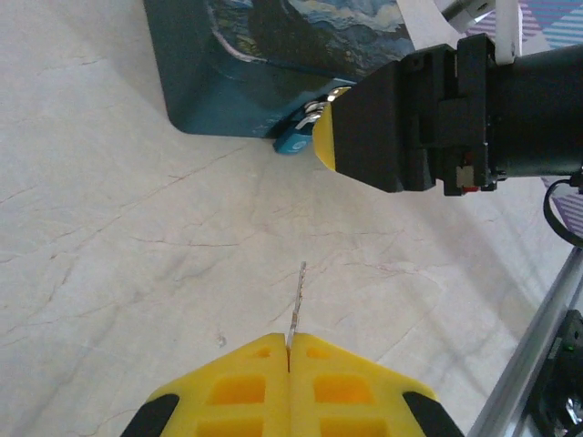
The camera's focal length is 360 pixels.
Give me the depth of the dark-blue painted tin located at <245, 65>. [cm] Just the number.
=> 16.5
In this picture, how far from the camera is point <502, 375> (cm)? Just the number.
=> 32.8
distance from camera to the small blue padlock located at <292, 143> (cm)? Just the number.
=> 24.6
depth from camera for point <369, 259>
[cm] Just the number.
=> 27.5
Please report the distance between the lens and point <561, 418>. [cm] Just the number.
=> 34.3
